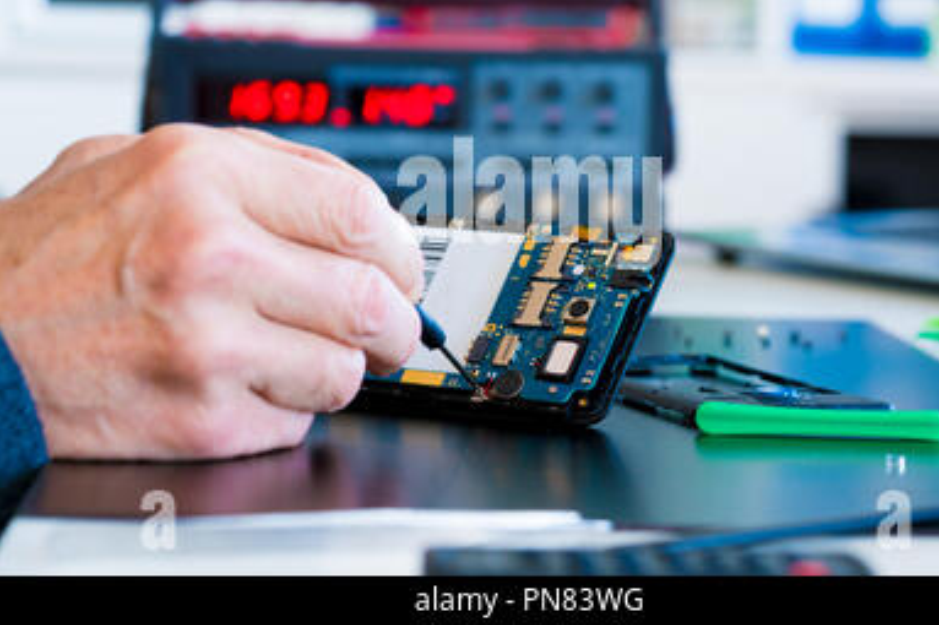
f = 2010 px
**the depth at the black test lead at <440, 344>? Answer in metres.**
About 0.513 m.

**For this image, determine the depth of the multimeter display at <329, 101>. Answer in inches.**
About 35.6 in.

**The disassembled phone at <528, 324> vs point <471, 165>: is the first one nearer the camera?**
Yep.

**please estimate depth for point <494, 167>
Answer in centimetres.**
About 90.0 cm.

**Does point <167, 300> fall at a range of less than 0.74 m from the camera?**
Yep.

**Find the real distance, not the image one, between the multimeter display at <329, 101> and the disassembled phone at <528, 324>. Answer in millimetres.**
About 399 mm.

